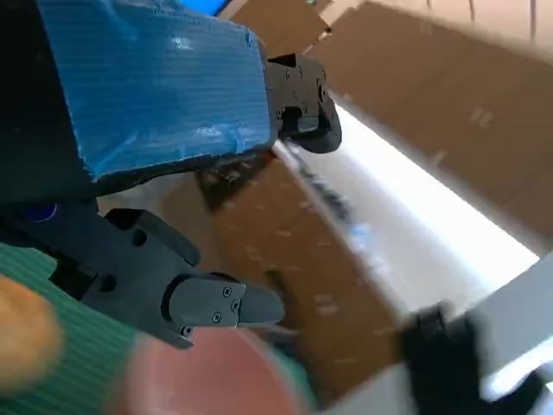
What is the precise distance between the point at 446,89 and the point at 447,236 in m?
0.896

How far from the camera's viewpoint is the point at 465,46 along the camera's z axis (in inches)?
82.21

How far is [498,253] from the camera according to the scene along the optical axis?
167.0 centimetres

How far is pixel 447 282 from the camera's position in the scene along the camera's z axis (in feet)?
5.852

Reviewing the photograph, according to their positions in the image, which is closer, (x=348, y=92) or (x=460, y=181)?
(x=460, y=181)

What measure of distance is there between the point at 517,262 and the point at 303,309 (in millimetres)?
1083

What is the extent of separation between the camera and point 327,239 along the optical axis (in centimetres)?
201.9

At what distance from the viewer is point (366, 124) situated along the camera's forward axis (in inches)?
91.61

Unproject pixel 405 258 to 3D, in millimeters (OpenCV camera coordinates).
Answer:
(752, 284, 1951)

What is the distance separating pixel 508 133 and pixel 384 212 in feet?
2.540

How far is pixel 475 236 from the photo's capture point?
1767mm

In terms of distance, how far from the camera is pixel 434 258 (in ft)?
6.115

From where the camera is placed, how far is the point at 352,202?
2.300 meters

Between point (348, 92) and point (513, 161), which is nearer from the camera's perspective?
point (513, 161)

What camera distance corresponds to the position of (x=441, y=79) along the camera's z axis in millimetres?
2083

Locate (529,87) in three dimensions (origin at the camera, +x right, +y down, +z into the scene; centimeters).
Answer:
(132.4, -63.6, 174.9)

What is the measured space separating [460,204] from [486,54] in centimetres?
91.6

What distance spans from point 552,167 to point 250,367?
179.6 centimetres

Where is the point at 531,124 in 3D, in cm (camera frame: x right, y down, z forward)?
(127.2, -42.0, 166.3)

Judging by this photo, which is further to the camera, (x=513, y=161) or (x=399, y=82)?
(x=399, y=82)

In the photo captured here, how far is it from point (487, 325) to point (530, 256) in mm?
920
